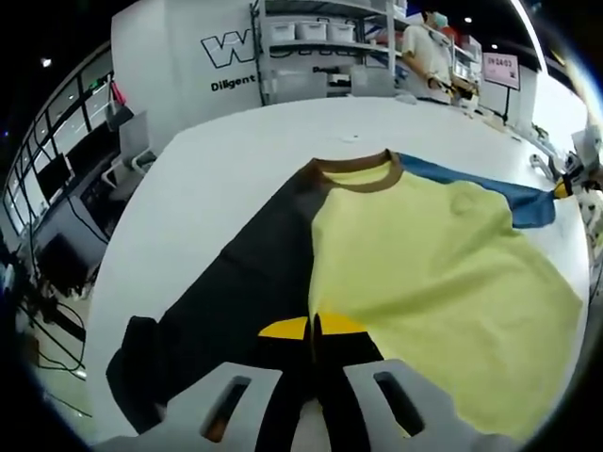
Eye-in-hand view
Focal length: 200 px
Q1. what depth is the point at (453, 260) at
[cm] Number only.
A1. 13.9

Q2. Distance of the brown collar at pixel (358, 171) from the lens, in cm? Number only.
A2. 25.0

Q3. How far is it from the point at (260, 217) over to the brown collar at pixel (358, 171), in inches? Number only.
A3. 5.5

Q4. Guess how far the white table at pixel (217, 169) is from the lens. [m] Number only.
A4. 0.316

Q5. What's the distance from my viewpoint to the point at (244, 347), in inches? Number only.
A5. 4.2

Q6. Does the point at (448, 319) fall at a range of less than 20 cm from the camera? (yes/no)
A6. Yes.

